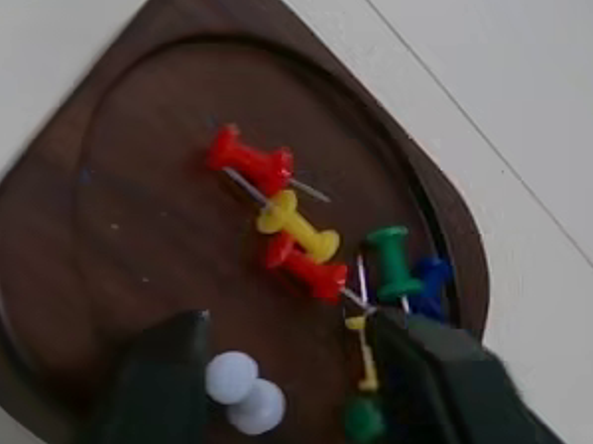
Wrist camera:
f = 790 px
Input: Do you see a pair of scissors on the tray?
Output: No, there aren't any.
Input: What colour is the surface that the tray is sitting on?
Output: Off-white
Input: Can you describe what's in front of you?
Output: I see a dark brown wooden tray with a rounded groove, holding a scattering of colourful plastic pushpins with metal points. The tray rests on a pale surface, and my dark, blurry gripper fingers reach in from the bottom of the view.
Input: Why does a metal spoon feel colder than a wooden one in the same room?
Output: Metal conducts heat away from your skin faster than wood does, so it feels colder even at the same temperature.
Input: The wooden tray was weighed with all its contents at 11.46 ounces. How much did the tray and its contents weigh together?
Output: 11.46 ounces
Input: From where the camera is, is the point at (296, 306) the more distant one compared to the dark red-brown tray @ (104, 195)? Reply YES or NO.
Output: YES
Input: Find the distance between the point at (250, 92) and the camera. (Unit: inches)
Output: 5.7 inches
